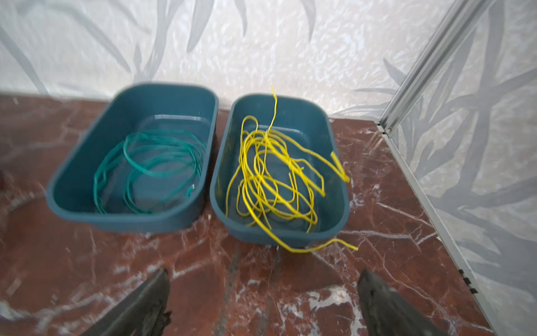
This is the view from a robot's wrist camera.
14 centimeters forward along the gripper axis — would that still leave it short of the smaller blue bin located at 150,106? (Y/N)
Y
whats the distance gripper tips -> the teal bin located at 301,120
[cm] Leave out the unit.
31.3
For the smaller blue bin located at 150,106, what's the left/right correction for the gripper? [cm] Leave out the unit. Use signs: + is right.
-20.3
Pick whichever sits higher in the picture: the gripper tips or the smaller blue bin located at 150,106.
the smaller blue bin located at 150,106
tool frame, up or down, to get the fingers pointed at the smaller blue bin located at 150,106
up
